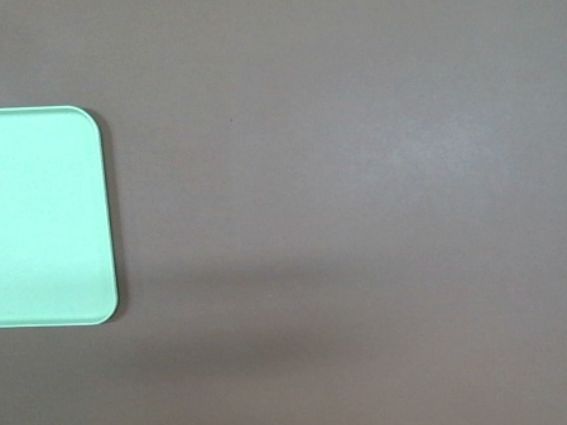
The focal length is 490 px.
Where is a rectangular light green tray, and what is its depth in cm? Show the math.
Pixel: (23, 256)
Edges: (18, 108), (25, 325)
Apparent span = √((25 - 18)² + (325 - 108)²) = 217 px
True span ≈ 26.8 cm
Depth = focal length · true span / apparent span = 490 · 26.8 / 217 = 60.5 cm
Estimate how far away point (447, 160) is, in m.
0.581
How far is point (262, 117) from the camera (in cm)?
57.7
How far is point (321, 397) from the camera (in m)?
0.637
